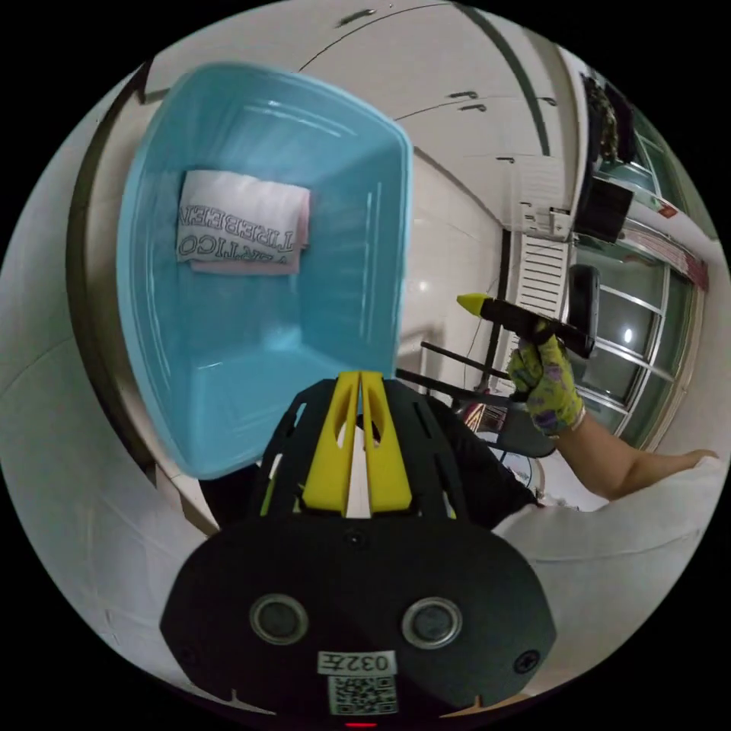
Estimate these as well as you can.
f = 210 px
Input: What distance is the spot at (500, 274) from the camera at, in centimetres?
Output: ~212.5 centimetres
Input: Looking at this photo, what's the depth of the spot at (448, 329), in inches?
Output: ~61.4 inches
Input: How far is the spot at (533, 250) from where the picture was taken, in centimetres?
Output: ~170.6 centimetres
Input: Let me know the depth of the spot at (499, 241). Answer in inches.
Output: ~73.4 inches
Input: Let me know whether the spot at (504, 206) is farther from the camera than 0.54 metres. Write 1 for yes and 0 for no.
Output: 1
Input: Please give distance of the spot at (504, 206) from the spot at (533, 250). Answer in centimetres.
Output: ~92.1 centimetres
